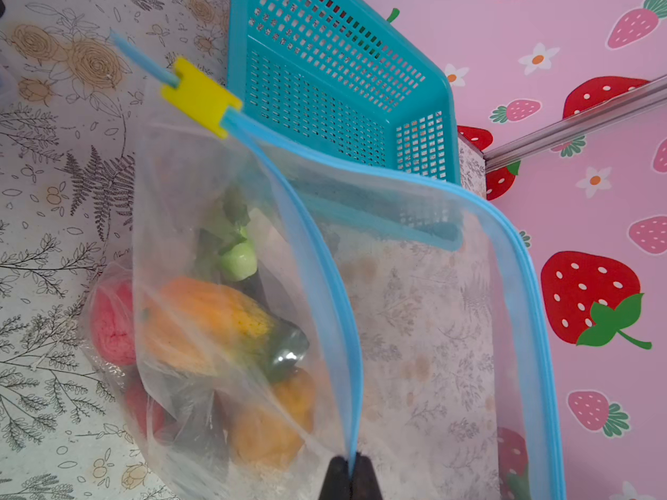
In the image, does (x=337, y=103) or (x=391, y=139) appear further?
(x=391, y=139)

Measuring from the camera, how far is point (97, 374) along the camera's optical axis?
29.7cm

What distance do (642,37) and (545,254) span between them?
0.380 m

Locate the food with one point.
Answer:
(209, 323)

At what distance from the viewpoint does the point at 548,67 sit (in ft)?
2.129

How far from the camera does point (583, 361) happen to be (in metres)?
0.644

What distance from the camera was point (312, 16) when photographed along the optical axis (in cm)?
44.7

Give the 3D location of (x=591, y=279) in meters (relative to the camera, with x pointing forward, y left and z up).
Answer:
(0.669, -0.504, -0.055)

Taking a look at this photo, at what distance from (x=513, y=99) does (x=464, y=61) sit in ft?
0.493

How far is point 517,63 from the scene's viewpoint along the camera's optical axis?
0.649m

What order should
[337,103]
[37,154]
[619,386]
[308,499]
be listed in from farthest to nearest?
[619,386] → [337,103] → [37,154] → [308,499]

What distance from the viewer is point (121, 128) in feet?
1.139

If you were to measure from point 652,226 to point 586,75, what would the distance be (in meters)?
0.285

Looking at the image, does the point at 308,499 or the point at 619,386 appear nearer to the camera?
the point at 308,499

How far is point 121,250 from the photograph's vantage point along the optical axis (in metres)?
0.327

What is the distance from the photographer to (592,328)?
2.122ft

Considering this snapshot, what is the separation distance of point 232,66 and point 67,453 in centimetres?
31.4

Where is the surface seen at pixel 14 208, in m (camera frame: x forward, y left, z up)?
(0.287, 0.242, 0.029)
